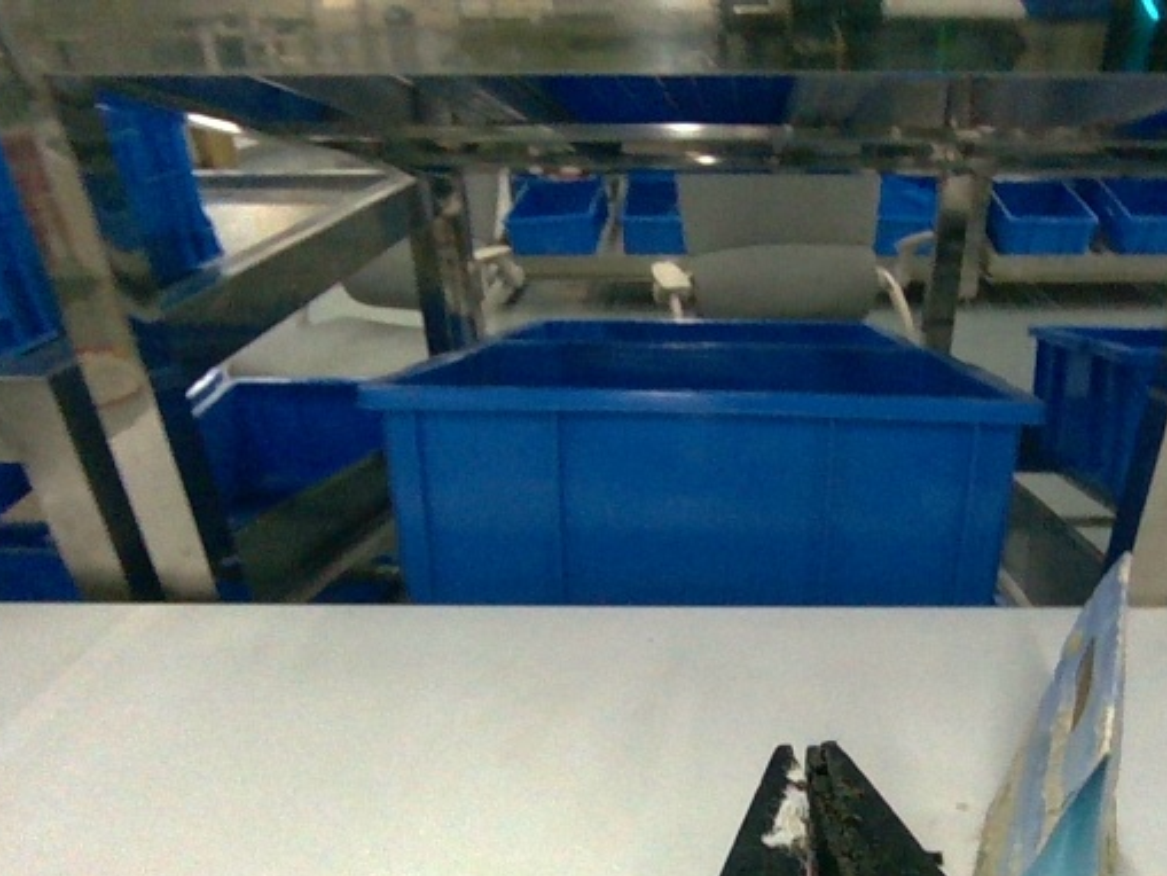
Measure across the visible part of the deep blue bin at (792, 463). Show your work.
Physical size ≈ 44.0 cm
Edges: (390, 463), (1014, 463)
Size in pixels = 1014 − 390 = 624 px
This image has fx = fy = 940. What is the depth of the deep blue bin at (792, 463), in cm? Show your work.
Distance from the camera = focal length × physical size / size in pixels = 940 × 44.0 / 624 = 66.3 cm
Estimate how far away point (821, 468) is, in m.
0.655
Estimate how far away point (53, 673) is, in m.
0.558
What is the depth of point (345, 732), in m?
0.517
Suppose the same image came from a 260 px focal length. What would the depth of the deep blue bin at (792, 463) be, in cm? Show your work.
Distance from the camera = focal length × physical size / size in pixels = 260 × 44.0 / 624 = 18.3 cm
